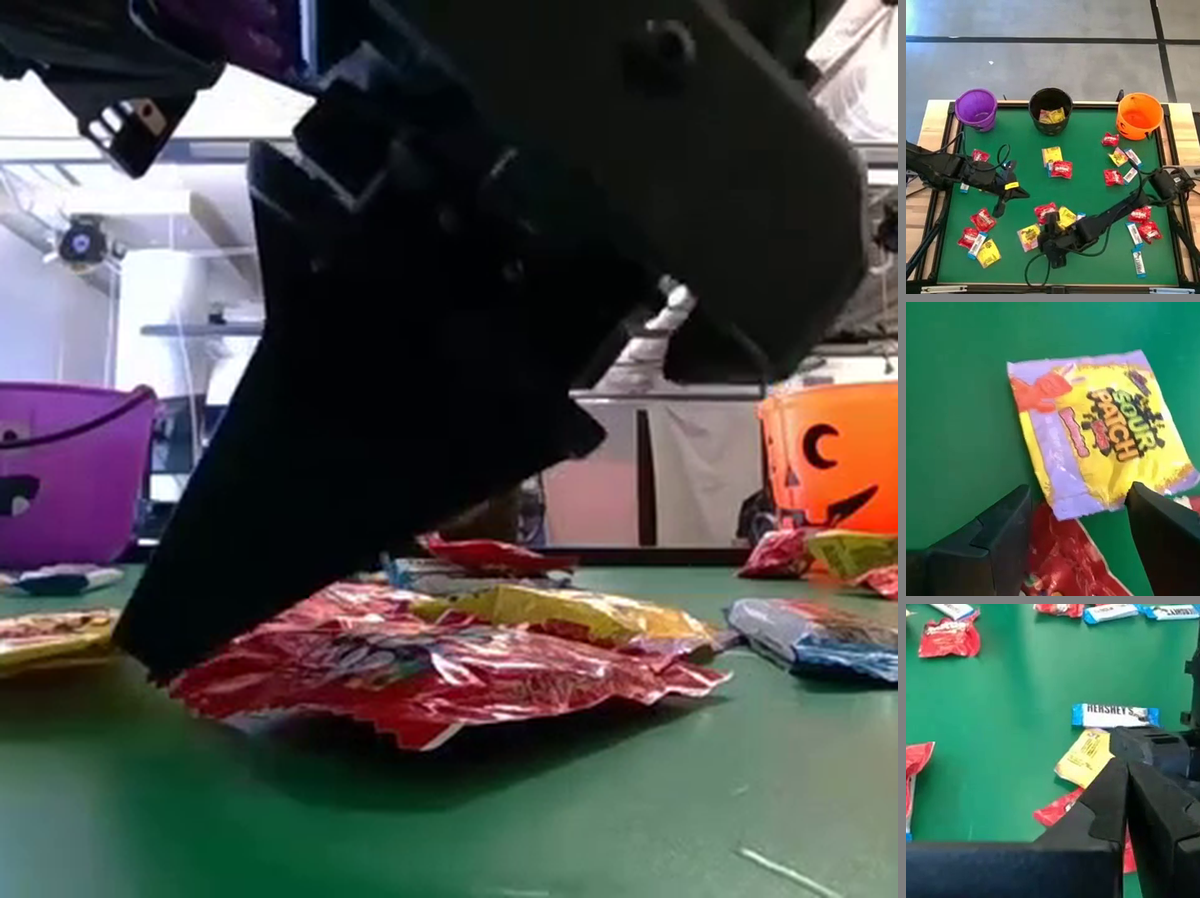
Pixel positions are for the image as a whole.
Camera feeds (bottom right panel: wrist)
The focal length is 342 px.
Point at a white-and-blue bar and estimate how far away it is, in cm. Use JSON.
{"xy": [1116, 714], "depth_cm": 36.9}
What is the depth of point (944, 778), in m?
0.306
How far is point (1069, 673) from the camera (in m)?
0.415
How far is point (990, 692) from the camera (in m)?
0.381
